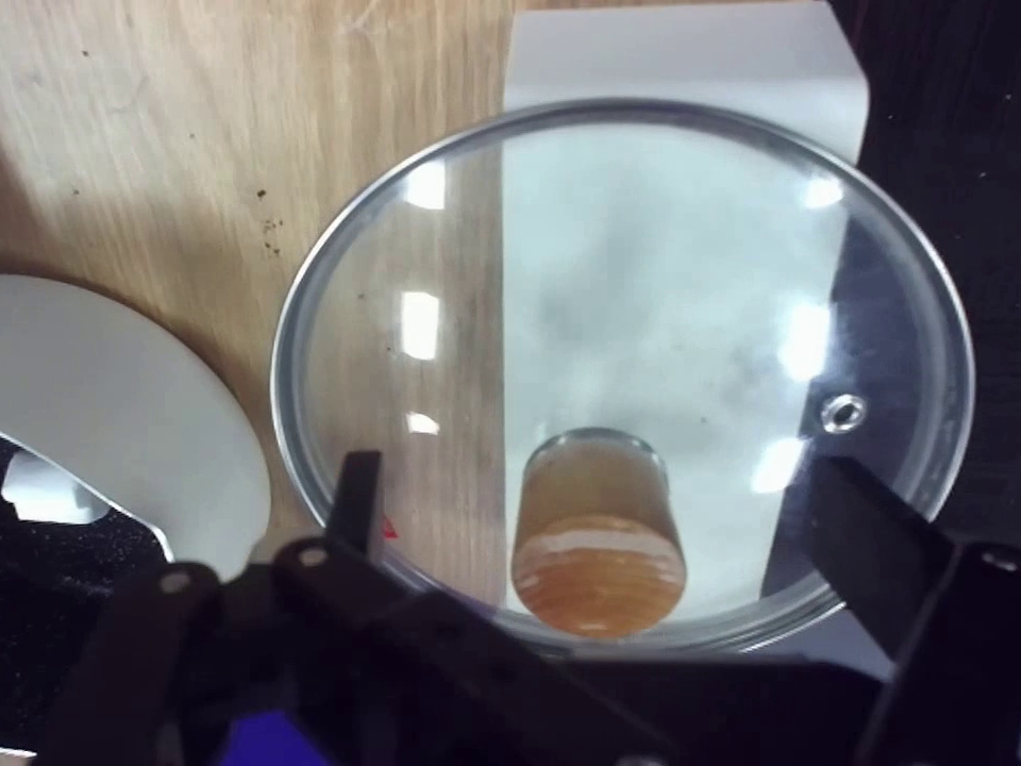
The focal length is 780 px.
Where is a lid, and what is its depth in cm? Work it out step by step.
Location: (626, 269)
Edges: (275, 365), (972, 381)
Size in pixels = sqrt((972 - 275)^2 + (381 - 365)^2) = 697 px
Actual size: about 16.3 cm
Depth = focal length * actual size / size in pixels = 780 * 16.3 / 697 = 18.2 cm
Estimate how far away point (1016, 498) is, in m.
1.087
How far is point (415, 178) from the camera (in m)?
0.172
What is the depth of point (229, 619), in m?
0.109
